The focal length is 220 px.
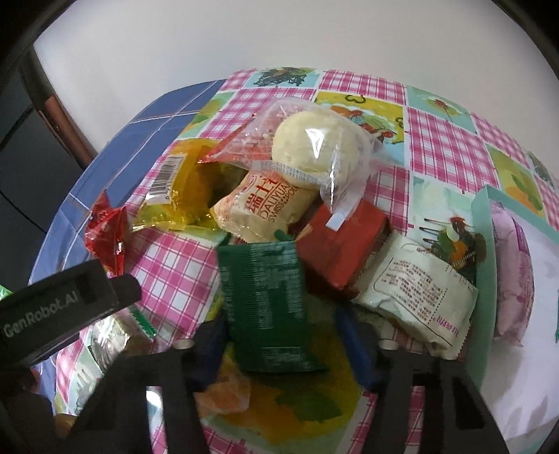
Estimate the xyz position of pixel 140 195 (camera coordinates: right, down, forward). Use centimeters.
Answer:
(-16.7, -5.9, 20.5)

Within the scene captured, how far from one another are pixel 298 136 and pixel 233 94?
24.5 cm

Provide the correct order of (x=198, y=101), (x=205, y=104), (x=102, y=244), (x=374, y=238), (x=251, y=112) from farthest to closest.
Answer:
(x=198, y=101) → (x=205, y=104) → (x=251, y=112) → (x=102, y=244) → (x=374, y=238)

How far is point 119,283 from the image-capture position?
97 mm

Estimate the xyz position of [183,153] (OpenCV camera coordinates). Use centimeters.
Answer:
(-8.4, -7.9, 15.6)

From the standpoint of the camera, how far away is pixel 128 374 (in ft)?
0.172

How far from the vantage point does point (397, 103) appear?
0.668 feet

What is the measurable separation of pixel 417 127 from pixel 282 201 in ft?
0.647

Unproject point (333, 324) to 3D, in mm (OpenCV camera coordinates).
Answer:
(30, 48, 122)

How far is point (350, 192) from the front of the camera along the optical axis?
0.422 ft

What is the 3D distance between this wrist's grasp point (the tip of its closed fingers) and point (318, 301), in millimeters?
21

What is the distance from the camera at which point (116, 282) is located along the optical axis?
0.095 metres

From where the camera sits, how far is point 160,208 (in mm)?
140

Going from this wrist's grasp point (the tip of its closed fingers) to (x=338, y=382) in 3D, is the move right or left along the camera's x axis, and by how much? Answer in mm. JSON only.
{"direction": "right", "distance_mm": 31}

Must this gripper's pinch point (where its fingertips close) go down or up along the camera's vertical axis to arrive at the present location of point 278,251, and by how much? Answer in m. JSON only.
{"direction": "up", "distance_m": 0.034}

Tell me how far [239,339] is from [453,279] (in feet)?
0.432

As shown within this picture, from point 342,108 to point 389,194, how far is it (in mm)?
133

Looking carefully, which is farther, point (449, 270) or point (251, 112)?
point (251, 112)

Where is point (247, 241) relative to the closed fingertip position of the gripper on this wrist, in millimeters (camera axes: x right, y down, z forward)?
(-24, -40, 7)

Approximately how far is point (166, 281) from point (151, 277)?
1.9cm

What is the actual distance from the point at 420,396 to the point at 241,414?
11.4cm

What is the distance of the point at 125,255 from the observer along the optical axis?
6.63 inches

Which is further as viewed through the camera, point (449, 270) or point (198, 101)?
point (198, 101)

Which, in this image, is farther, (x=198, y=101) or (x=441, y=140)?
(x=198, y=101)

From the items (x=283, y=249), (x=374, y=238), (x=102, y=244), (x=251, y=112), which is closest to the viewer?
(x=283, y=249)

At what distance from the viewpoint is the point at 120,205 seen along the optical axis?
0.206m

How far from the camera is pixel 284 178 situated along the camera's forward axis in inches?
5.29
